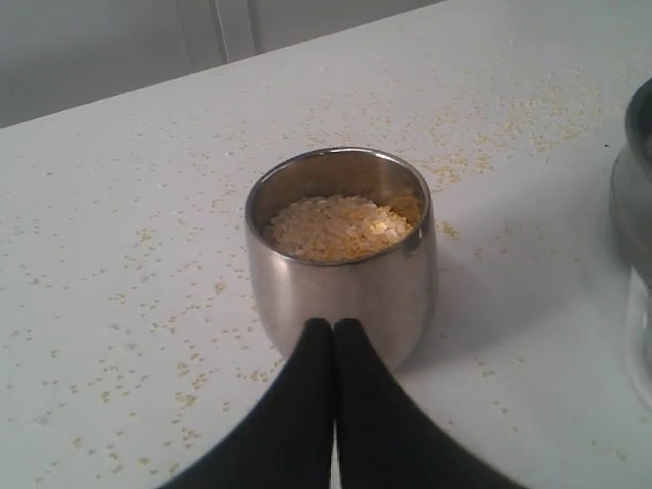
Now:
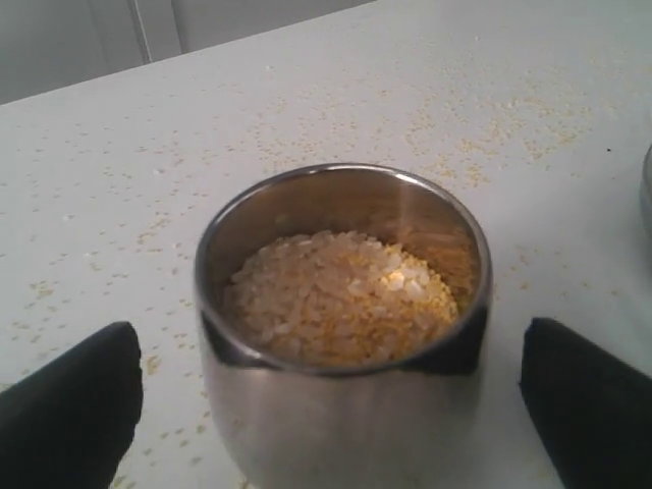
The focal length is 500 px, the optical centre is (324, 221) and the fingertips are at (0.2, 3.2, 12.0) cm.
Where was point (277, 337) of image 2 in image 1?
[295, 255]
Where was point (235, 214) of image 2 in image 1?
[274, 178]
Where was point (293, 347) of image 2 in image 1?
[305, 259]
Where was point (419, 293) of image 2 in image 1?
[394, 237]
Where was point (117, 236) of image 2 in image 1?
[197, 201]
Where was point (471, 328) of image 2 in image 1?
[411, 237]
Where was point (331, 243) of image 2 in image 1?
[340, 203]
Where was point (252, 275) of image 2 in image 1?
[284, 220]
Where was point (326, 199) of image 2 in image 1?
[338, 171]
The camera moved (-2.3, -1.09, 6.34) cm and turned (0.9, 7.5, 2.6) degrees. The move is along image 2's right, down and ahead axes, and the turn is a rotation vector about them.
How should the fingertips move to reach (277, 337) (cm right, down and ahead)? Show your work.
In image 1: (295, 255)
Lens distortion: small
With the camera's turn undone = (295, 255) rotated by (-0.9, -7.5, -2.6) degrees = (230, 266)
Disparity in y = 266 − 337 = -71 px
Pixels from centre = 266 − 221 = 45 px
Depth = (focal length × move down − pixels from centre × move ahead) ÷ disparity = (500 × (-1.09) − 45 × 6.34) ÷ (-71) = (-545 − 285.3) ÷ (-71) = -830.3 ÷ (-71) = 11.7 cm
Right of the camera = (x − centre x) × depth ÷ focal length = (277 − 324) × 11.7 ÷ 500 = -1.1 cm
Down from the camera = (y − centre y) × depth ÷ focal length = (337 − 221) × 11.7 ÷ 500 = 2.7 cm
From the fingertips = (right, down, depth) − fingertips = (-1.1, 2.7, 11.7) − (0.2, 3.2, 12.0) = (-1.3, -0.5, -0.3) cm
Between the fingers? yes
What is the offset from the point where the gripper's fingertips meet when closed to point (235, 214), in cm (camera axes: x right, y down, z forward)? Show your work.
In image 1: (274, 178)
Lens distortion: small
With the camera's turn undone = (274, 178) rotated by (-0.9, -7.5, -2.6) degrees = (205, 189)
Disparity in x = 205 − 235 = -30 px
Pixels from centre = 205 − 324 = -119 px
Depth = (focal length × move right − pixels from centre × move ahead) ÷ disparity = (500 × (-2.3) − (-119) × 6.34) ÷ (-30) = (-1150 − (-754.46)) ÷ (-30) = -395.54 ÷ (-30) = 13.2 cm
Right of the camera = (x − centre x) × depth ÷ focal length = (235 − 324) × 13.2 ÷ 500 = -2.3 cm
Down from the camera = (y − centre y) × depth ÷ focal length = (214 − 221) × 13.2 ÷ 500 = -0.2 cm
From the fingertips = (right, down, depth) − fingertips = (-2.3, -0.2, 13.2) − (0.2, 3.2, 12.0) = (-2.5, -3.4, 1.2) cm
Between the fingers? no
